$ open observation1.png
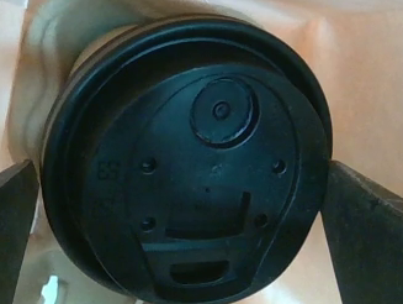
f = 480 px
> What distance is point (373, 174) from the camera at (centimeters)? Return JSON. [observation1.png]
{"result_cm": 23.8}
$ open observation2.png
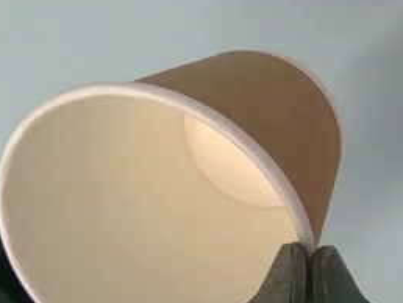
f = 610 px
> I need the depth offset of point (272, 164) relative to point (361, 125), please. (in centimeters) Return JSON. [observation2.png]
{"result_cm": -23.8}
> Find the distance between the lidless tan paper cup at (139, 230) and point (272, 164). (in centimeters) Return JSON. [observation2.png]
{"result_cm": 7.8}
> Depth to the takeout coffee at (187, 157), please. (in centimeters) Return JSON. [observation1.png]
{"result_cm": 13.1}
